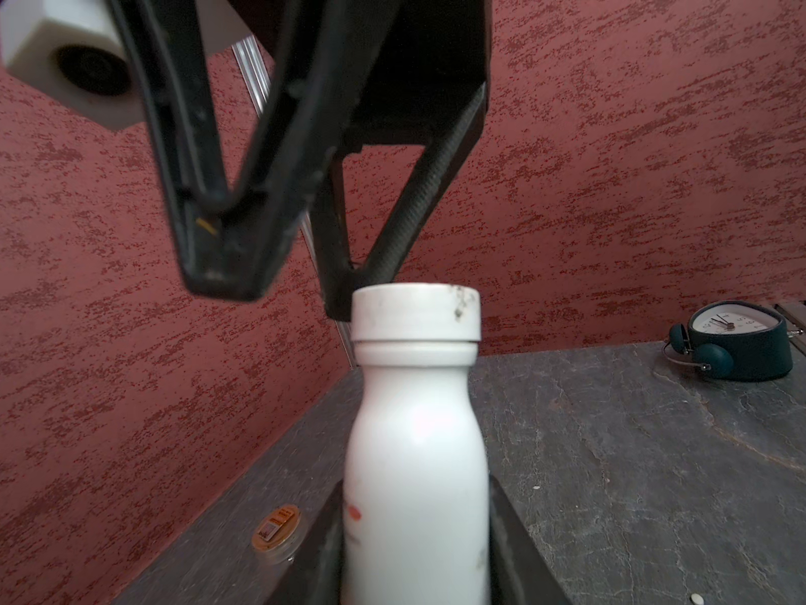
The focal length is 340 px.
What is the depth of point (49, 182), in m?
0.399
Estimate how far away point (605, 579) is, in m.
0.250
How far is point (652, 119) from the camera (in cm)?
47.1
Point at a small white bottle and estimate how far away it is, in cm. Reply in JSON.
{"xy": [415, 449], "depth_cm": 6.9}
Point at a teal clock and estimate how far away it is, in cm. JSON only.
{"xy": [738, 348], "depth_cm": 36.5}
